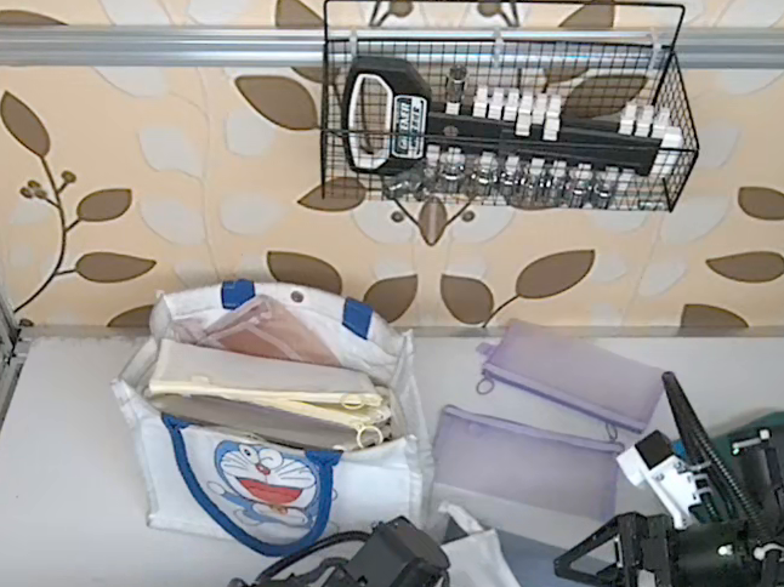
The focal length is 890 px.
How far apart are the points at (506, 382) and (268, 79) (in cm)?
47.7
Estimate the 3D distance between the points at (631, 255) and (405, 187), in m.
0.411
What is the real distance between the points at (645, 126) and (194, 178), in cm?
53.2
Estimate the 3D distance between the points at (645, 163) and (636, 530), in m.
0.371
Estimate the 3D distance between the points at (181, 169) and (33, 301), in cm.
32.2
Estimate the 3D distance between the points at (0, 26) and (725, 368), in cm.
97.8
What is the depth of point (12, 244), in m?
1.170
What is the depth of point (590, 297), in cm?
122.4
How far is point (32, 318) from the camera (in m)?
1.268
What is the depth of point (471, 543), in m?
0.897
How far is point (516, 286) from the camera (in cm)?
121.5
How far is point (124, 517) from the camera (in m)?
1.058
